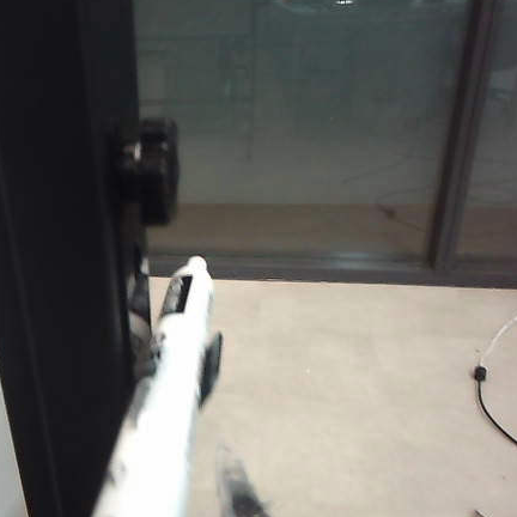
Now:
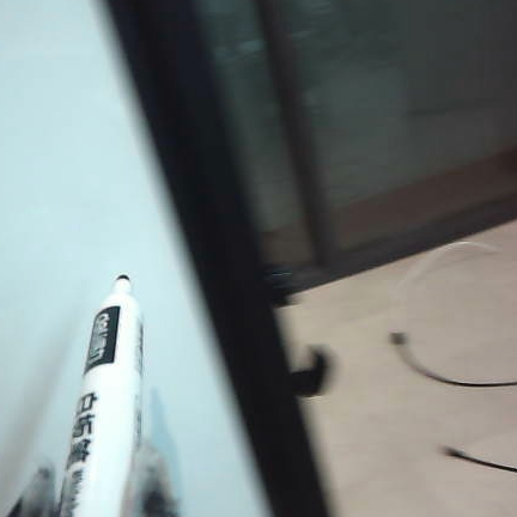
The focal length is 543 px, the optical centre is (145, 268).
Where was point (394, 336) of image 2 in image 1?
[477, 370]
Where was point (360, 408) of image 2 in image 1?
[399, 431]
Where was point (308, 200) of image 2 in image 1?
[444, 185]
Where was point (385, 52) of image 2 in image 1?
out of view
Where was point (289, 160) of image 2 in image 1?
[440, 132]
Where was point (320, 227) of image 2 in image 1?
[445, 221]
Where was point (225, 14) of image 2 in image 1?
out of view
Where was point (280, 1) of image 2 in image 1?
out of view
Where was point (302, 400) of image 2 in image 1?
hidden
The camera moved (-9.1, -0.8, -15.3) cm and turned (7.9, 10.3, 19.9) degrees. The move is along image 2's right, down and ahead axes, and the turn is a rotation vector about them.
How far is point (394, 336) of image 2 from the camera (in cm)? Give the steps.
Match in image 1: (477, 370)
Lens distortion: small
Without the rotation = (477, 370) rotated by (-7.9, -10.3, -19.9) degrees = (387, 339)
Shift in x = 387 - 394 = -7 px, too small to triangulate
Depth by eye ~ 166.9 cm
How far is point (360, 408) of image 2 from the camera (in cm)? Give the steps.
Match in image 1: (399, 431)
Lens distortion: small
Without the rotation = (399, 431) rotated by (-7.9, -10.3, -19.9) degrees = (347, 421)
Shift in x = 347 - 360 = -13 px
Pixels from centre = 347 - 145 = 202 px
Depth = (focal length * move right - pixels from centre * move ahead) / shift = (543 * (-9.1) - 202 * (-15.3)) / (-13) = (-4941.3 - (-3090.6)) / (-13) = -1850.7 / (-13) = 142.4 cm
